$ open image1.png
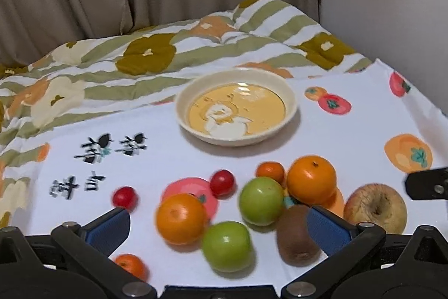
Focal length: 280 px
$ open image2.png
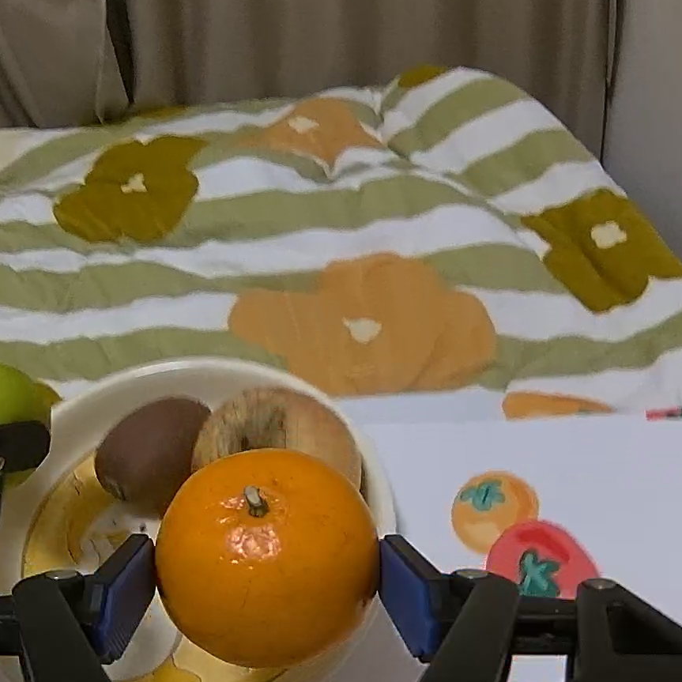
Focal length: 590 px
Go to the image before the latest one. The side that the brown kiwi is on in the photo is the right.
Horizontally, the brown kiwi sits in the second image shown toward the left.
